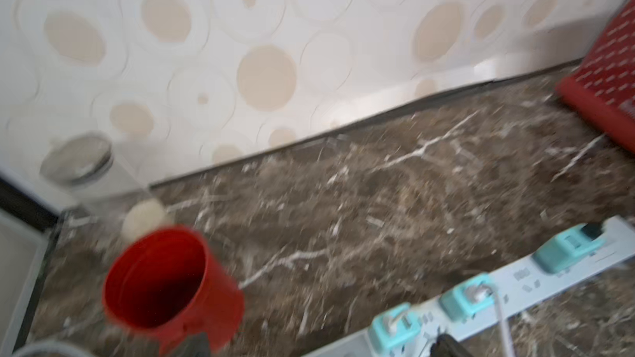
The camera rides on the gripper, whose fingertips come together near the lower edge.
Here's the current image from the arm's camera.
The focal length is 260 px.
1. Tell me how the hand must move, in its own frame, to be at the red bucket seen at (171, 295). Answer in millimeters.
173 mm to the left, then 146 mm down, then 167 mm forward
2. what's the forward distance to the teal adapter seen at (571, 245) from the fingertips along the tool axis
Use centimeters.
roughly 15.3 cm
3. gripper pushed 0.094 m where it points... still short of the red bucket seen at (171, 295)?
yes
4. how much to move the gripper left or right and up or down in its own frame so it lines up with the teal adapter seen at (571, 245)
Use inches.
10.1 in to the right, then 2.7 in down
